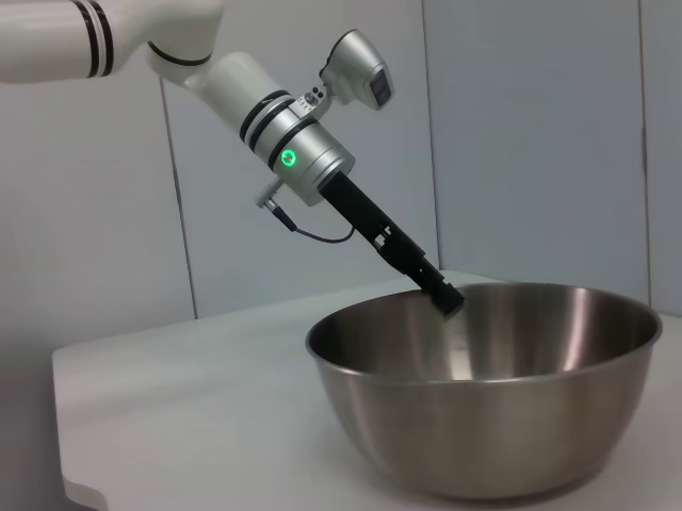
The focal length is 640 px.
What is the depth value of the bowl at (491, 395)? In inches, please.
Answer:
13.1
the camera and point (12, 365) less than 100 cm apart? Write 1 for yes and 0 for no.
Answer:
1
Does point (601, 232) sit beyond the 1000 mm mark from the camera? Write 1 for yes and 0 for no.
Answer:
0
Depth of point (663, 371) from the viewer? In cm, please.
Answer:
55.5
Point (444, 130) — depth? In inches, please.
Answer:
38.8
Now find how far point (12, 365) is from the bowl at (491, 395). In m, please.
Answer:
0.685
